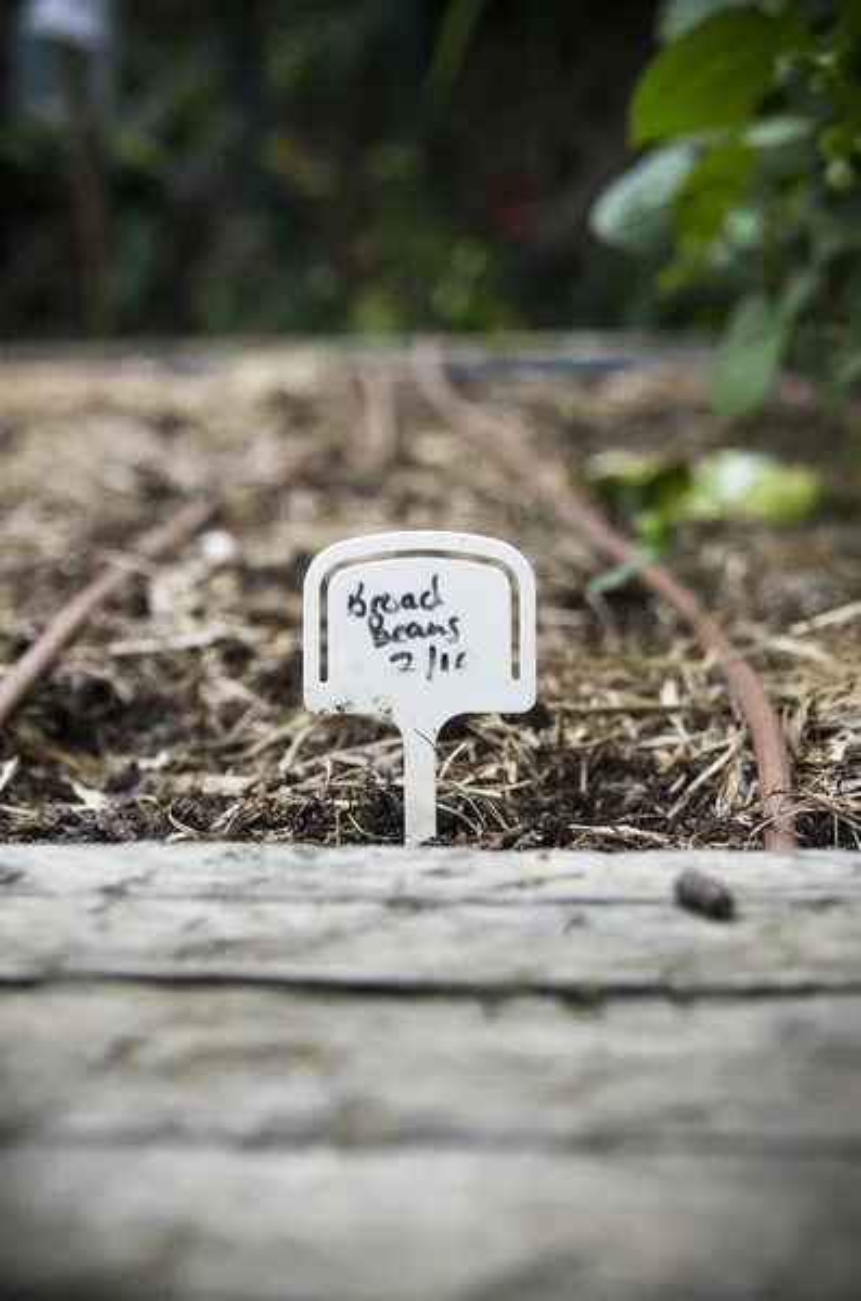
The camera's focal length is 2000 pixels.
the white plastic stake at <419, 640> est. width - 61 millimetres.
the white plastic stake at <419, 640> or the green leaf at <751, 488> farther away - The green leaf.
